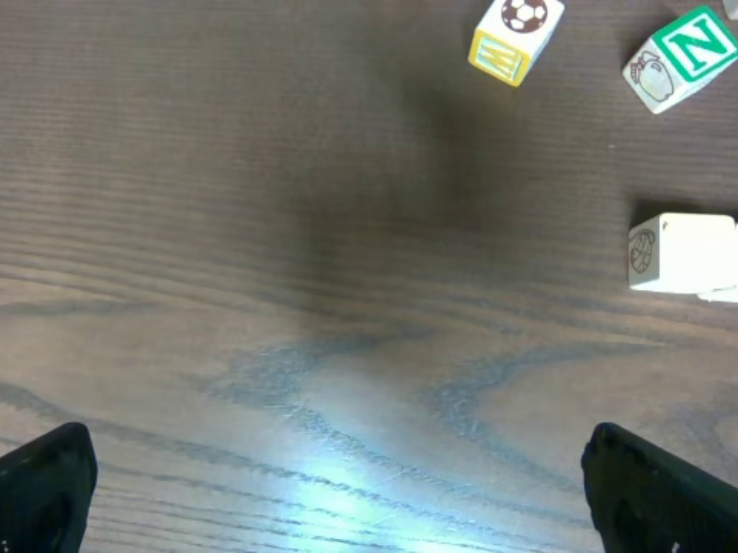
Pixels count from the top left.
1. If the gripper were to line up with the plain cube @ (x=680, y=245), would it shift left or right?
right
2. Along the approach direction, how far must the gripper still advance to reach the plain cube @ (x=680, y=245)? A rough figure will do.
12 centimetres
